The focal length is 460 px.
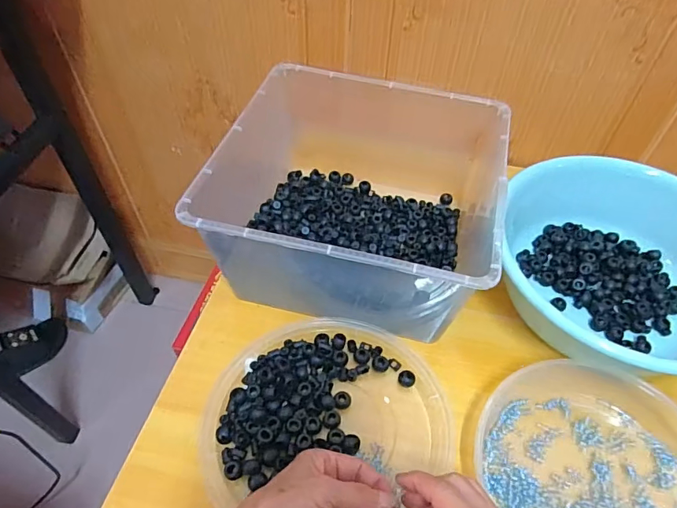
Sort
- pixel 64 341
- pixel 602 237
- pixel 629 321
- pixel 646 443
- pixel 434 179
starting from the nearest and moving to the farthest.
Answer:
pixel 646 443 → pixel 629 321 → pixel 602 237 → pixel 434 179 → pixel 64 341

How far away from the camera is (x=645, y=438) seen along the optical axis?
0.437 metres

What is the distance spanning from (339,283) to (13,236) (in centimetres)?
87.2

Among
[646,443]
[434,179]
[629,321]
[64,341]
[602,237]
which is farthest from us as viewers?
[64,341]

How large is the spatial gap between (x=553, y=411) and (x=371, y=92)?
1.500 ft

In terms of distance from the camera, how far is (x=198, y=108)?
0.800 m

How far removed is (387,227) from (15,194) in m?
0.839

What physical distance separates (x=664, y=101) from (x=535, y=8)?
0.718ft

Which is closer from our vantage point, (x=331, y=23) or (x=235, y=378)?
(x=235, y=378)

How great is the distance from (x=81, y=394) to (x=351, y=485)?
0.881m

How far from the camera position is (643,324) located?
0.519 metres

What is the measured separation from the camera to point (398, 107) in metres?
0.652

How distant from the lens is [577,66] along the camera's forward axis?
0.618 meters

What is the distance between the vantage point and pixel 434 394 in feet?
1.507

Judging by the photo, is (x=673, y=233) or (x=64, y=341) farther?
(x=64, y=341)

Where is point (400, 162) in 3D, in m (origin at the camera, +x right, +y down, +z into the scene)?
(0.092, -0.128, 0.684)

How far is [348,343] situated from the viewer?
1.633ft

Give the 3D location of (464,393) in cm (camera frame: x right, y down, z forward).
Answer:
(13.5, 14.9, 47.2)

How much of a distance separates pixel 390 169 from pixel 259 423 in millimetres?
413

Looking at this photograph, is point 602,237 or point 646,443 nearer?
point 646,443

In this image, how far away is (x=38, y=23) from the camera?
2.336 feet

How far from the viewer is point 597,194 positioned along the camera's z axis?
576 millimetres

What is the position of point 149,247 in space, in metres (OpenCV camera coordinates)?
(-0.430, -0.008, 1.086)
